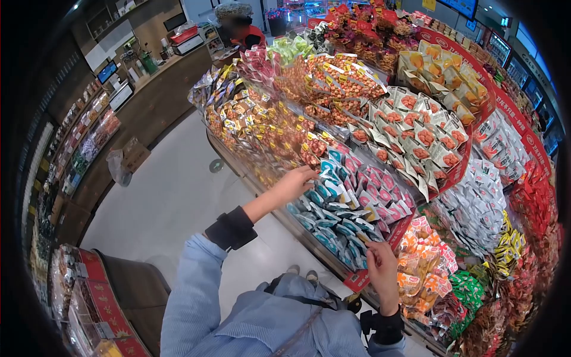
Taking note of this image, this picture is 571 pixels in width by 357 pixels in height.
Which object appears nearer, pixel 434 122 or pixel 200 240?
pixel 200 240

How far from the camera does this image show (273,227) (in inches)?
52.17

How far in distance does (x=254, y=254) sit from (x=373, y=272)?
118.1 centimetres

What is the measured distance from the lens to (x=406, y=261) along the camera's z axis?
1.235ft

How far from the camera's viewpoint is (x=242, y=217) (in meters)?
0.38

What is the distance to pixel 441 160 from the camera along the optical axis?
345mm

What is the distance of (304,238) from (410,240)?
1.317 ft

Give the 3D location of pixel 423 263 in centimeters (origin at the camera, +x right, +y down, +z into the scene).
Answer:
(38.1, 23.3, 38.3)

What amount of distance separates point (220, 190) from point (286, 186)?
142.0 cm

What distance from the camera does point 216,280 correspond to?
0.30 m

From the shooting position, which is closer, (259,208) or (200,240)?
(200,240)

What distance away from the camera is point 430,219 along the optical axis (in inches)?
17.40

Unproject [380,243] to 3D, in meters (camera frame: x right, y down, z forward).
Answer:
(0.184, 0.125, 0.327)

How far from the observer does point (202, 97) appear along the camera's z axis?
72.7cm

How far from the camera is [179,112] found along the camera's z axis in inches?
72.66

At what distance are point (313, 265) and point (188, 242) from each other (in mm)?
1160

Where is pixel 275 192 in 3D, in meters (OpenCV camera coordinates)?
(-0.034, 0.021, 0.398)

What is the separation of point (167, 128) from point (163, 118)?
7.81 inches

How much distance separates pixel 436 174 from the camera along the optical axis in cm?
35.0

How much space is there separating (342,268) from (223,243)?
462 millimetres
